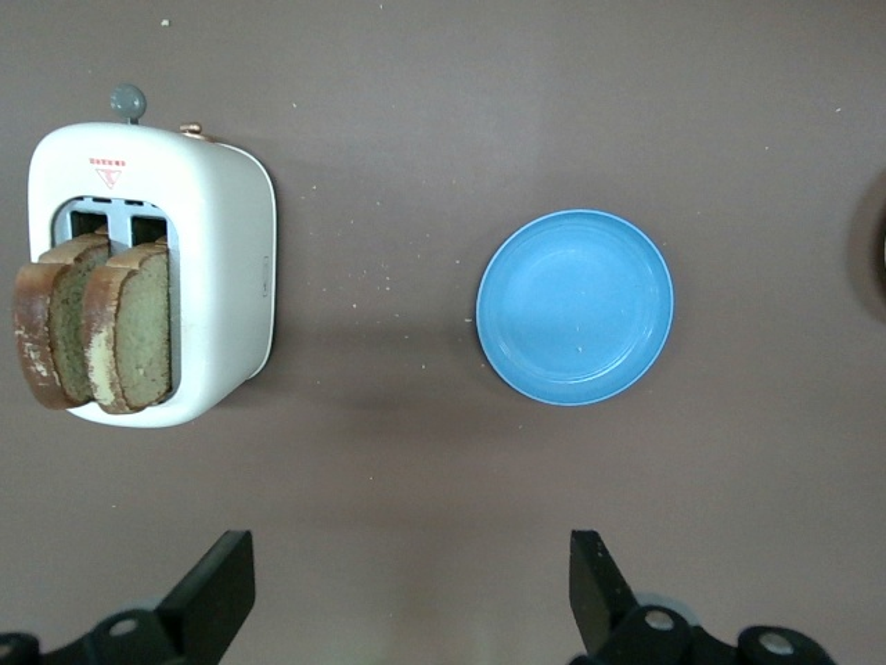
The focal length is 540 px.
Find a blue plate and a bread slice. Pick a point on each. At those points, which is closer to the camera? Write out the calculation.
Blue plate: at (576, 290), depth ≈ 54.7 cm
Bread slice: at (47, 301), depth ≈ 31.4 cm
Comparison: 31.4 < 54.7
Answer: bread slice
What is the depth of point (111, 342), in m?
0.317
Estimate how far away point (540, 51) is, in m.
0.501
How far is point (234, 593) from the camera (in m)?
0.138
